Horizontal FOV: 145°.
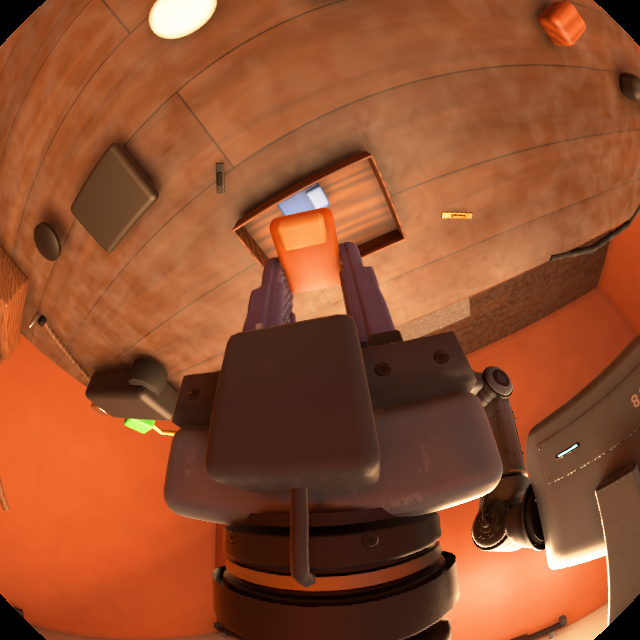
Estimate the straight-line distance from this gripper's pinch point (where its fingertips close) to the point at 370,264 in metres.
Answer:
0.20

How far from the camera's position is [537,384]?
1365mm

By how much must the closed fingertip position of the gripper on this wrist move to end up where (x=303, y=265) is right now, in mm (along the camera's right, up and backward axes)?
(-6, -2, 17)

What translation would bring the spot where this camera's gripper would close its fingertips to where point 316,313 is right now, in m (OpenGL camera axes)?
(-0.002, -0.022, -0.245)

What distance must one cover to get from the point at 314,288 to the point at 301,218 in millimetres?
46

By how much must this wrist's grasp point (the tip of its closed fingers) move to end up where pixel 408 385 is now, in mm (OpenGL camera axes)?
(27, -50, 91)

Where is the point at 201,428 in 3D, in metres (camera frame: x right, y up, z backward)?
(-0.036, -0.033, -0.067)

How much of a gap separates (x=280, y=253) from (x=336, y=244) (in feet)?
0.10

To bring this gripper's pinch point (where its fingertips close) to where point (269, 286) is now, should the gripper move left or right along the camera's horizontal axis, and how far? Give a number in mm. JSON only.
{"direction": "left", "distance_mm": 22}

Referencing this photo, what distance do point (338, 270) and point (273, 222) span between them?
4.5 centimetres

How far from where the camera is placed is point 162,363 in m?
0.48

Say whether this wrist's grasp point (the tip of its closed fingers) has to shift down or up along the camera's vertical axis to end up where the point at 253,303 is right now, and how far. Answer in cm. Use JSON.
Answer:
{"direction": "down", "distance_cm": 2.4}

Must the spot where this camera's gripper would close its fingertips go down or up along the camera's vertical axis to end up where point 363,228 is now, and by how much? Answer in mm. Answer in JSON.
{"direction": "up", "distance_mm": 81}

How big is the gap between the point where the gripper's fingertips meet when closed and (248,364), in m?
0.11

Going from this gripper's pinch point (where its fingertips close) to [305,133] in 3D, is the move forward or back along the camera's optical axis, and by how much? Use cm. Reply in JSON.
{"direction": "forward", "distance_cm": 6.1}

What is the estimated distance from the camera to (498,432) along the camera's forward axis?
40.3 cm

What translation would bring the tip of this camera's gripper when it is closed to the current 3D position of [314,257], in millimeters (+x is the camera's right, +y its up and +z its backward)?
(1, 2, 20)

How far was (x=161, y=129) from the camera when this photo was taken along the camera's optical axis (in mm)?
187

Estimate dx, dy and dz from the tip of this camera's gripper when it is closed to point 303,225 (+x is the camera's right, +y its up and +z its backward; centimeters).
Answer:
(-0.4, 1.3, 3.9)

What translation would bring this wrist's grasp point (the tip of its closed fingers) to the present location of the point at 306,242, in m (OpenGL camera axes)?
(-0.003, 0.007, 0.032)
